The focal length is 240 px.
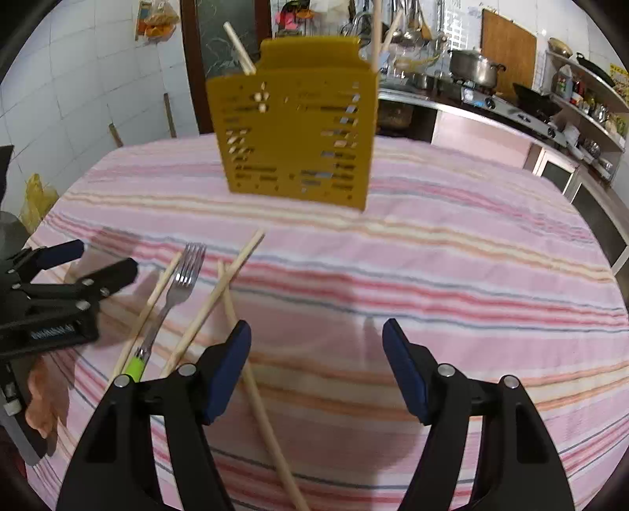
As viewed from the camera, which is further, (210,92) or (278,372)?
(210,92)

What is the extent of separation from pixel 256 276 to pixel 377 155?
0.227m

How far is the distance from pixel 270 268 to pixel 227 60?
164.7 cm

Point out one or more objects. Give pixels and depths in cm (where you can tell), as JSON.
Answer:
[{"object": "fork", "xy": [172, 298], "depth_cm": 15.9}, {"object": "pot", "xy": [476, 68]}]

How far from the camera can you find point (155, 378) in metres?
0.118

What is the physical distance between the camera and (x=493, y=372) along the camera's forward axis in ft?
0.372

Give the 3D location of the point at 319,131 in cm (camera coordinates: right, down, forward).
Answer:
(0.3, -10.4, 18.0)

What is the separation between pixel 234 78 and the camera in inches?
6.06

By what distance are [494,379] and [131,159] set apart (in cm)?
60.4

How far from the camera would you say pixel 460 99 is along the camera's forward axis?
0.696 metres

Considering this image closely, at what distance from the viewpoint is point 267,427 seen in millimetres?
104

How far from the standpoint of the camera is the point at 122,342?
0.131 meters

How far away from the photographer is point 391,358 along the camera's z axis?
0.100 m

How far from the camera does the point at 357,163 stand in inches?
7.60

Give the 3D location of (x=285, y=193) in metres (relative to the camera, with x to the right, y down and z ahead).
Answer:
(-0.030, -0.065, 0.235)

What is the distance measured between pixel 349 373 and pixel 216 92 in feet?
0.793

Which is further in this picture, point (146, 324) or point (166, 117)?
point (166, 117)

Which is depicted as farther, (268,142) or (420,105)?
(420,105)
